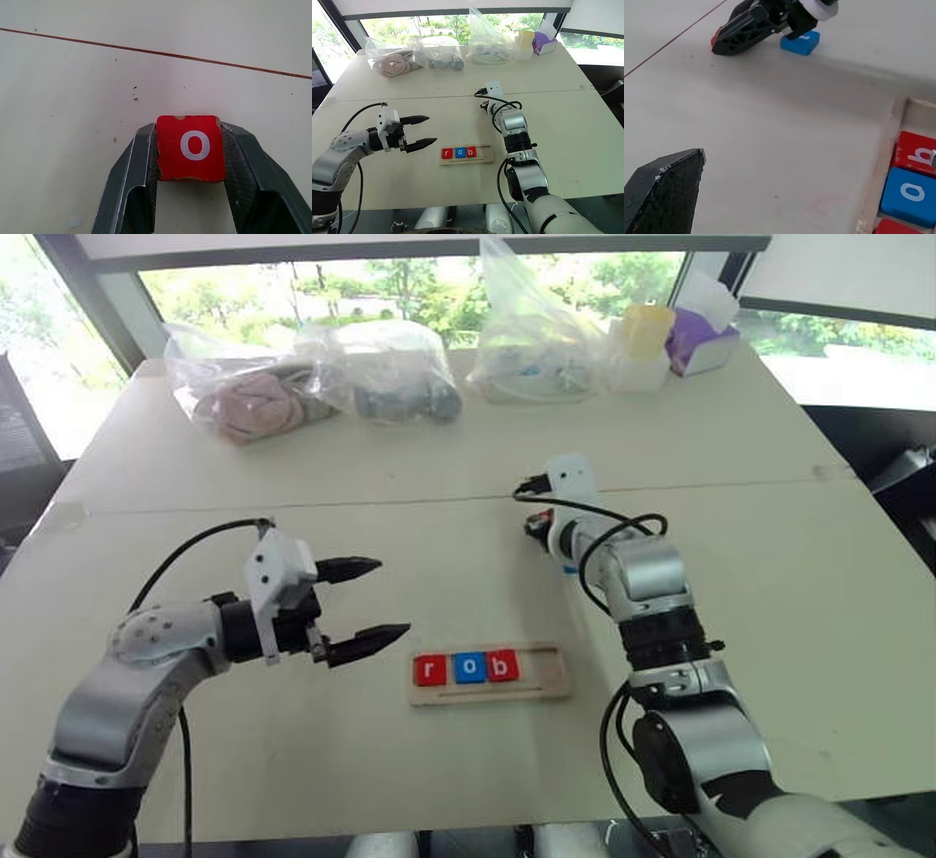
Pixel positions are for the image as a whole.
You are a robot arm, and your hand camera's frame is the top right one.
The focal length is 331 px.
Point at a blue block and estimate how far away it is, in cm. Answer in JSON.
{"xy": [798, 42], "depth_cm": 31.1}
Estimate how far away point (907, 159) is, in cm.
21.4
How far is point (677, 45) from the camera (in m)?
0.32
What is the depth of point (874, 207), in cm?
19.4
